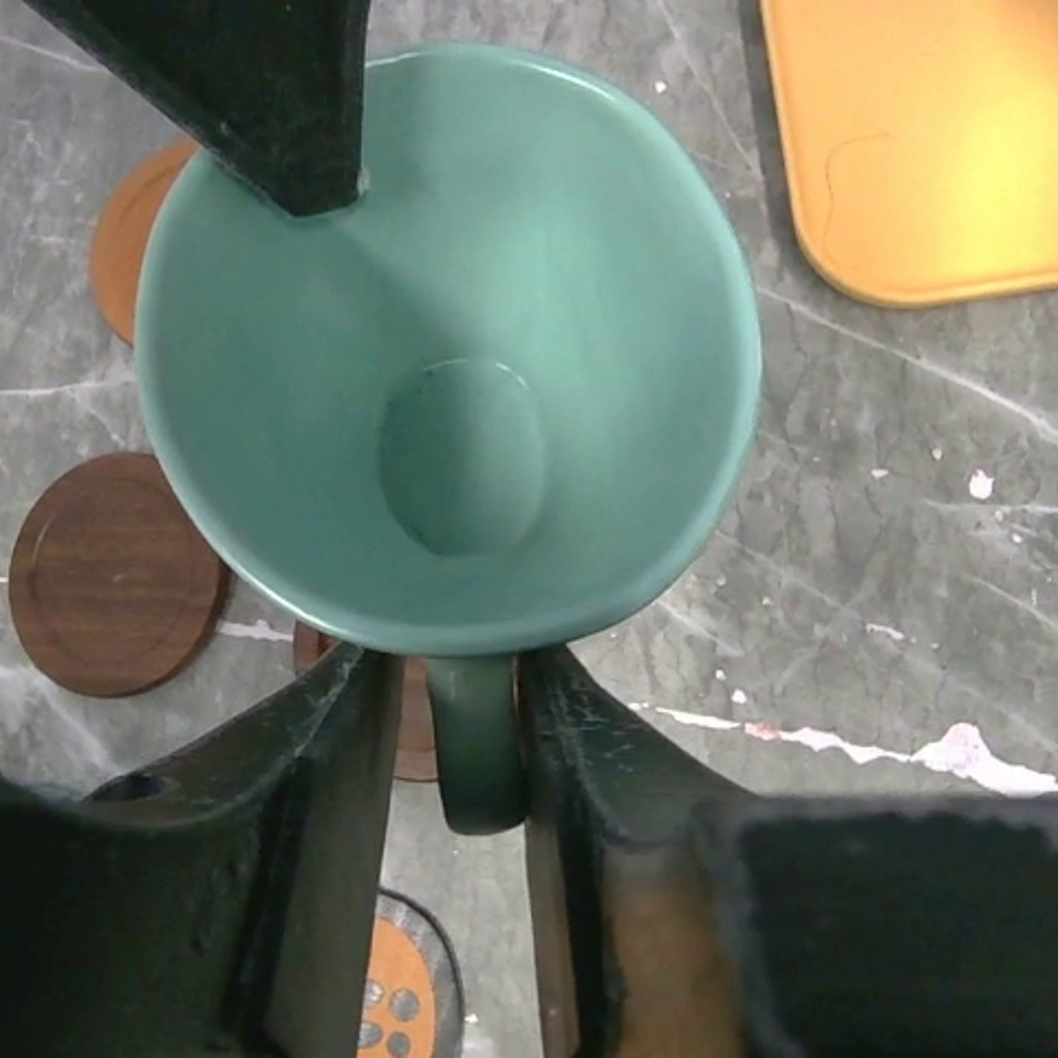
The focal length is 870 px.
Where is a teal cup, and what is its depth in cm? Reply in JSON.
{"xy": [448, 408], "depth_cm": 16.7}
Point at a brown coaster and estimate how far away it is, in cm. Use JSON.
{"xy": [115, 589], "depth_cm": 31.2}
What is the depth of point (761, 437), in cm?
27.5
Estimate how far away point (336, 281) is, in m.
0.149
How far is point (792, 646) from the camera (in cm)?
26.4
